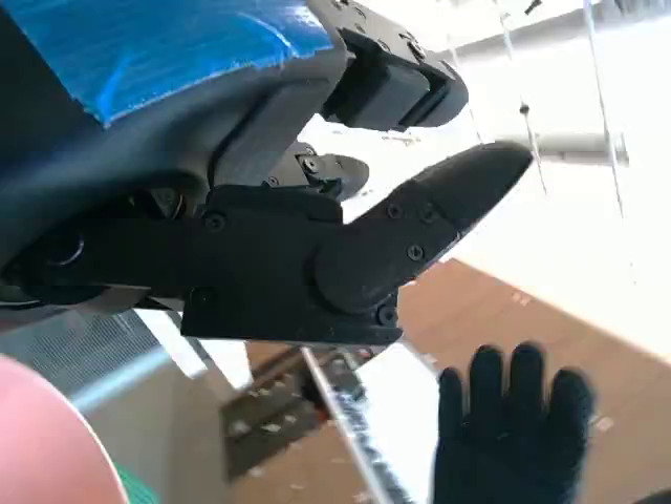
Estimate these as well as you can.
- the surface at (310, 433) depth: 219.8cm
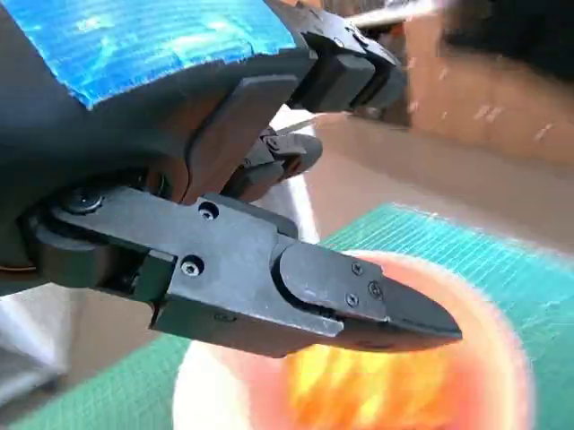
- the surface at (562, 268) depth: 34.4cm
